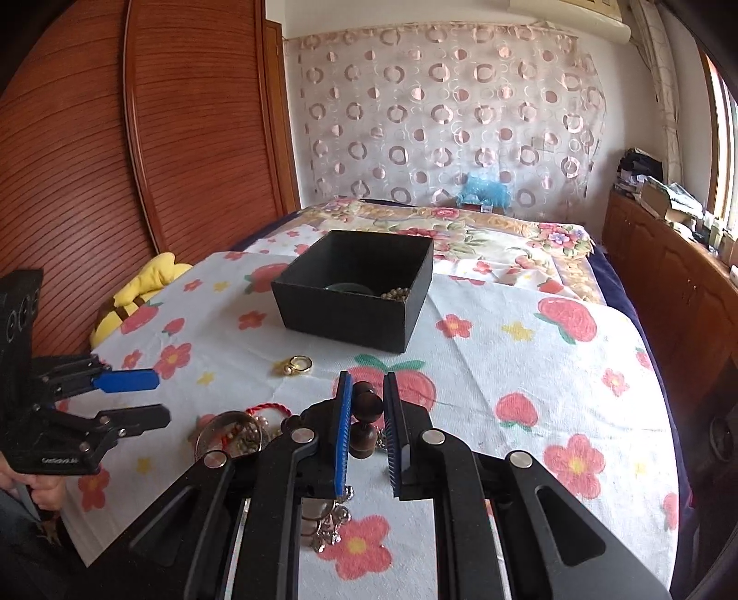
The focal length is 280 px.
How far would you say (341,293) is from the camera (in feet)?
0.742

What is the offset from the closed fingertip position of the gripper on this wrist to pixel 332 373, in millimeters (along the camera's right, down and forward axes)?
(-31, 15, 105)

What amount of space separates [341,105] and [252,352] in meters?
2.168

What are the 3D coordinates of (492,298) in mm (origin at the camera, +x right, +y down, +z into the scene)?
(141, -15, 299)

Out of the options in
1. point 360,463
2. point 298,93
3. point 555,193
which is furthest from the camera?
point 298,93

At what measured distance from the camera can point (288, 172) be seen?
2092 millimetres

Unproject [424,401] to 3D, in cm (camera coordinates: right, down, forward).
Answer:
(4.2, 6.8, 20.3)

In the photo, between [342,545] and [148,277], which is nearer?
[342,545]

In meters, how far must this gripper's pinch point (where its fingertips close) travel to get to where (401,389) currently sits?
0.092

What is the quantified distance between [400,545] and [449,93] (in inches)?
84.79

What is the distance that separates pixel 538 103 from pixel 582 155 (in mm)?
461

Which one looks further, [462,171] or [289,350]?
[462,171]

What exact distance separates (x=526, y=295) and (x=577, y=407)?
0.160 metres

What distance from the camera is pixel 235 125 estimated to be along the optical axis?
3.003 feet

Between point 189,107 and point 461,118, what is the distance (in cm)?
165.4

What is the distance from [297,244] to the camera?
1.042 meters

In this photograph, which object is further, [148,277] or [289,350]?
[148,277]

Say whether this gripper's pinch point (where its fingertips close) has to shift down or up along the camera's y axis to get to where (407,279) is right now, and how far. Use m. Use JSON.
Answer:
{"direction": "up", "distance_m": 0.073}

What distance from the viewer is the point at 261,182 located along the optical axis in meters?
1.183

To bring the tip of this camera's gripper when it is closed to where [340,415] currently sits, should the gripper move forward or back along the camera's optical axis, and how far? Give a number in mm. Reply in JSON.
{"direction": "back", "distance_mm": 39}

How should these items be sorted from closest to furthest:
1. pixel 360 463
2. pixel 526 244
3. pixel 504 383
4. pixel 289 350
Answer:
pixel 360 463, pixel 504 383, pixel 289 350, pixel 526 244

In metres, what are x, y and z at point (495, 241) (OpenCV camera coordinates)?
(0.522, -0.288, 1.058)

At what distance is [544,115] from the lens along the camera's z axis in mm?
1266

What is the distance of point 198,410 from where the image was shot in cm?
20.4

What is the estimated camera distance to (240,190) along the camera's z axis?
1.070 meters

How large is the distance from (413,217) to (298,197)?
1387mm

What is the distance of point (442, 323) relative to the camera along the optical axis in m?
0.272
